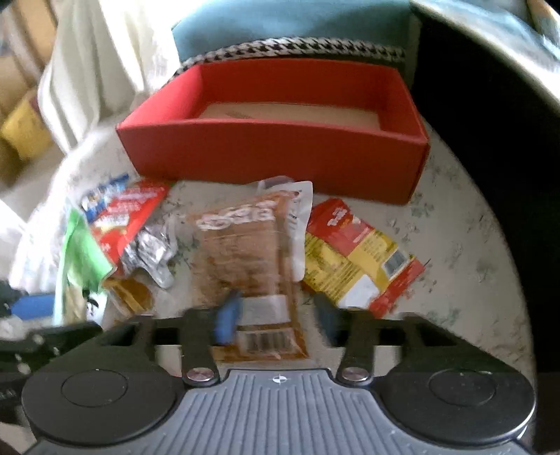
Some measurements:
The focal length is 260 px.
So how far is the point at <321, 80> from the point at <347, 258>? Report lengths in centimetres. Digits only. -> 24.9
Next, the distance between the point at <359, 251> and the point at <260, 25>. Report lengths in centimetres. Digits only. -> 30.8
Does the camera see the point at <347, 258> at a greater distance than the point at <266, 236>? Return a boolean. -> true
For this image, determine the depth of the point at <414, 184>. Report lengths in centimetres. Digits only. -> 18.9
Tell me the distance from the viewpoint to the point at <359, 251>. Report lengths in centimetres. Digits only. -> 17.6
From where this photo was taken, how far away is the point at <321, 80>? Report lengths in centimetres. Digits only. -> 29.4
